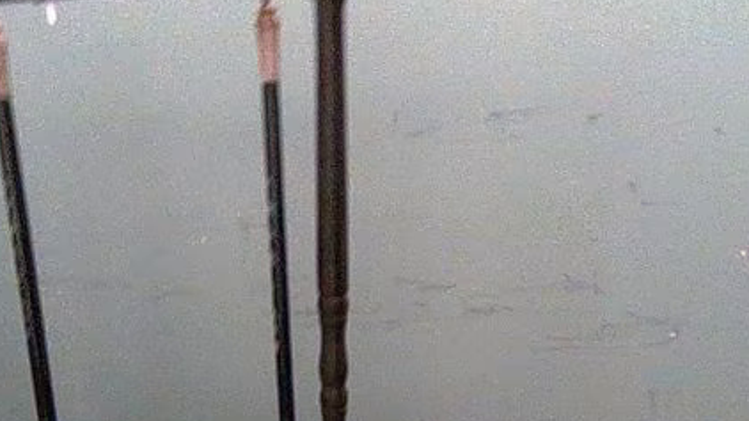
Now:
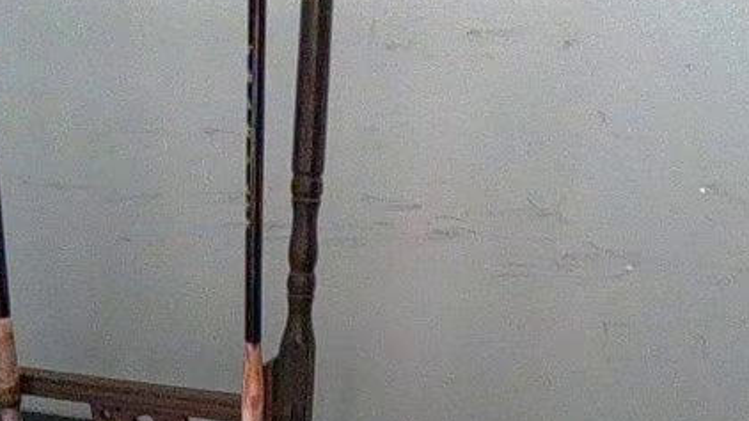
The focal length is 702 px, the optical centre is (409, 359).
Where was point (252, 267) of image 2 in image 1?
[285, 388]
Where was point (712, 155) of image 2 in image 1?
out of view
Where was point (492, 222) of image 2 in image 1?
[526, 297]
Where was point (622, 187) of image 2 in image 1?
[657, 254]
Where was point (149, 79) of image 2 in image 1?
[183, 180]
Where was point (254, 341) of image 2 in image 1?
out of view
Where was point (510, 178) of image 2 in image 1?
[541, 253]
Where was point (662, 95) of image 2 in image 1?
[692, 160]
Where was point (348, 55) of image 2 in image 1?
[372, 145]
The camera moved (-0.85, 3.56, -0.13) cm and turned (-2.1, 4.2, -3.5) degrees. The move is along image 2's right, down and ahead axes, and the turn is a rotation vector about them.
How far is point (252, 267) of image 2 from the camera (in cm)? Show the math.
Same point in image 1: (285, 388)
Lens distortion: small
With the camera's turn undone = (285, 388) rotated by (2.1, -4.2, 3.5) degrees = (230, 353)
Disparity in y = 353 − 267 = 86 px
Pixels from centre = 353 − 359 = -6 px
Depth = (focal length × move down − pixels from centre × move ahead) / disparity = (702 × 3.56 − (-6) × (-0.13)) / 86 = (2499.12 − 0.78) / 86 = 2498.34 / 86 = 29.1 cm
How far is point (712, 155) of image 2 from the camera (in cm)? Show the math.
Same point in image 1: out of view, so can't triangulate
Estimated depth ≈ 42.2 cm
